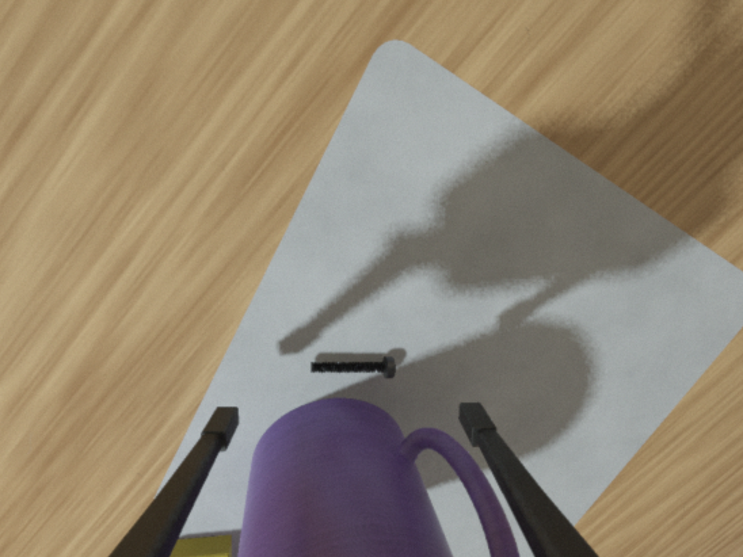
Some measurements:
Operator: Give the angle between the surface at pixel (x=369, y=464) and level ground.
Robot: 89°.
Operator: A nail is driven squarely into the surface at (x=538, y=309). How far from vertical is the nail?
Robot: 0°.
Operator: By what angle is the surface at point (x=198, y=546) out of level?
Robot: 90°.
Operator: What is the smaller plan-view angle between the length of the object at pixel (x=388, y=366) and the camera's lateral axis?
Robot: 8°.
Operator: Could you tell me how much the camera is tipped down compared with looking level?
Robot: 65°.
